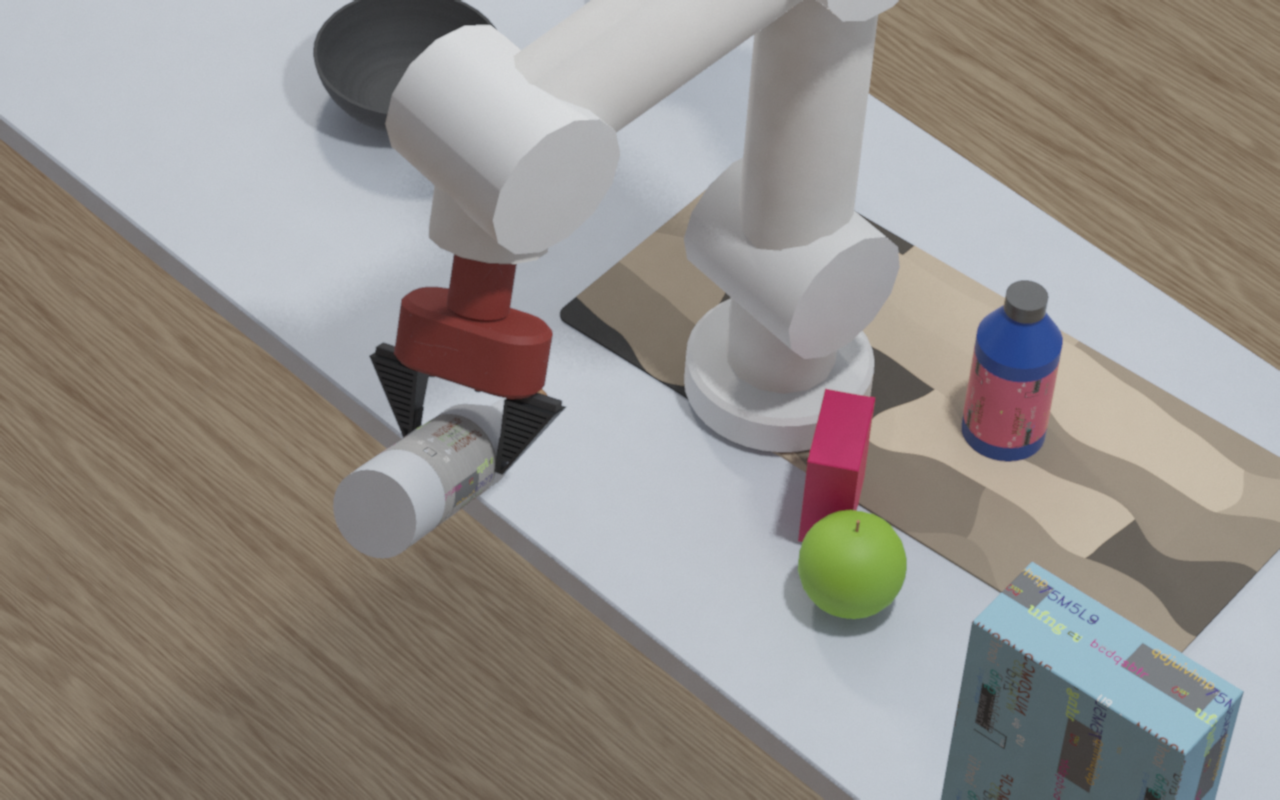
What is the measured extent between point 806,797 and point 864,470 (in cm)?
90.3

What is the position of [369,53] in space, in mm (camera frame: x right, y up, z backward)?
(-212, 272, -2873)

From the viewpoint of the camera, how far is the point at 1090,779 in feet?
7.373

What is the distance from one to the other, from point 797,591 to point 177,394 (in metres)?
1.352

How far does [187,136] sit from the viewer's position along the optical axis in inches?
110.98

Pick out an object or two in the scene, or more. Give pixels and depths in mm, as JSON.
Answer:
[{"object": "bottle", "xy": [420, 480], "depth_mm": 2339}]

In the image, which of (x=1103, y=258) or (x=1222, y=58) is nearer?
(x=1103, y=258)

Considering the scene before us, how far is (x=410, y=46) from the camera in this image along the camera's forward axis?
2882mm

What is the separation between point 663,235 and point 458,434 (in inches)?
16.37

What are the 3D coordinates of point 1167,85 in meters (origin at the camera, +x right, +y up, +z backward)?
(0.597, 0.356, -4.146)

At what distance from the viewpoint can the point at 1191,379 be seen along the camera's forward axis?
2691mm

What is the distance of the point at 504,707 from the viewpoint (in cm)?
348.5

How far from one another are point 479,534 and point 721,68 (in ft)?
2.826

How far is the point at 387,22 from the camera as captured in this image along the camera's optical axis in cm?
287.7

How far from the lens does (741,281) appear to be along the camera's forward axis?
8.310ft

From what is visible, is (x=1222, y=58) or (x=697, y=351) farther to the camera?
(x=1222, y=58)

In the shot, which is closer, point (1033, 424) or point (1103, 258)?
point (1033, 424)

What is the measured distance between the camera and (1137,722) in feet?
7.174
